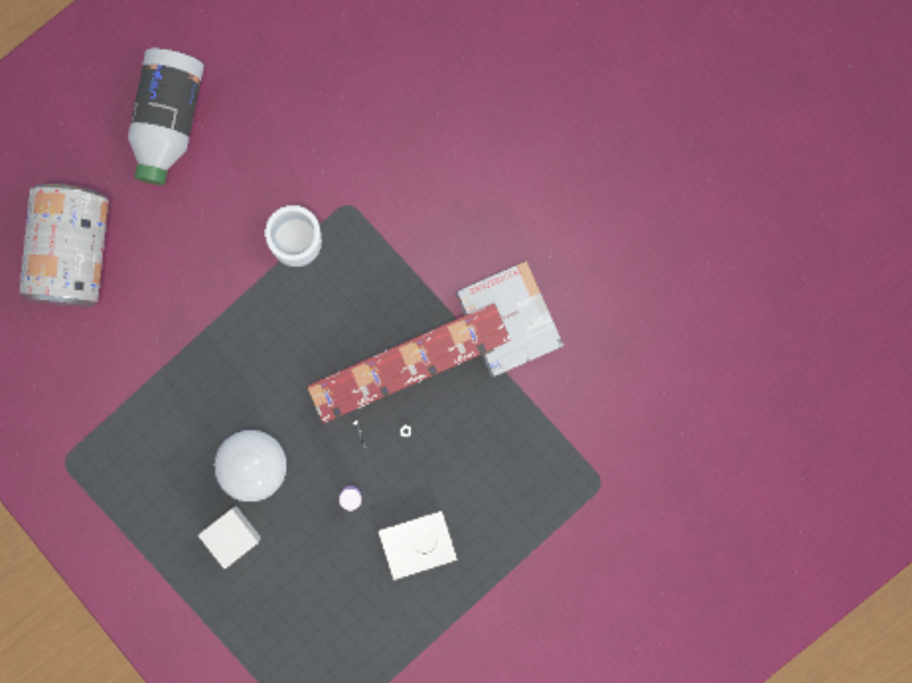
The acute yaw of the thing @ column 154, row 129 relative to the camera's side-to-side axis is 79°.
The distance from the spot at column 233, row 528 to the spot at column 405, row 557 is 0.171 metres.
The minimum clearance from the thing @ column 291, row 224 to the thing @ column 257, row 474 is 0.166 metres.
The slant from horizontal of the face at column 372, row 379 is 10°.
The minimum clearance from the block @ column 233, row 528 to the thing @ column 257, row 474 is 0.011 metres.
